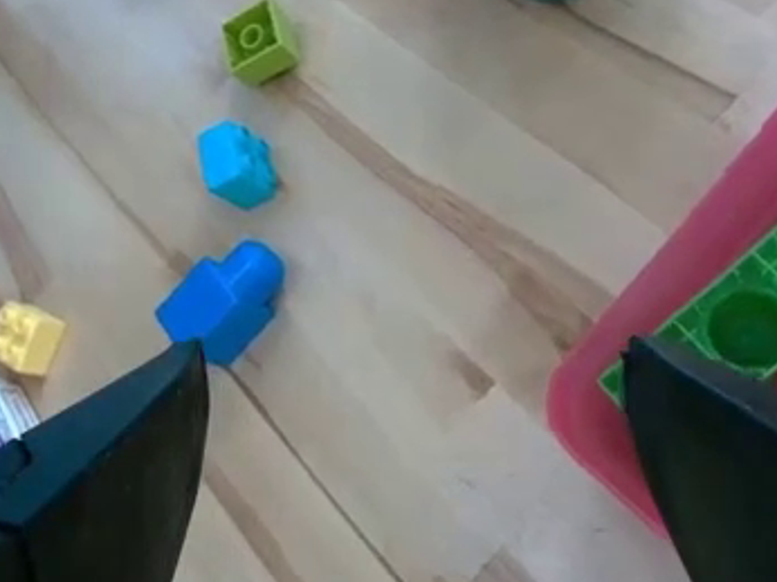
Input: Would the small blue block at pixel (218,308) survive a crop that discards the right half of the image?
Output: yes
Input: Is it false that the small blue block at pixel (218,308) sits right of the photo's centre?
Output: yes
Input: Which side should I shove the green-yellow block at pixel (263,50) from, left or right, so it slides out of the frame across the closer side edge?
Output: right
Input: With respect to the green-yellow block at pixel (263,50), does a rightward slide of the gripper in the camera image move it away from it or toward it?
Output: away from it
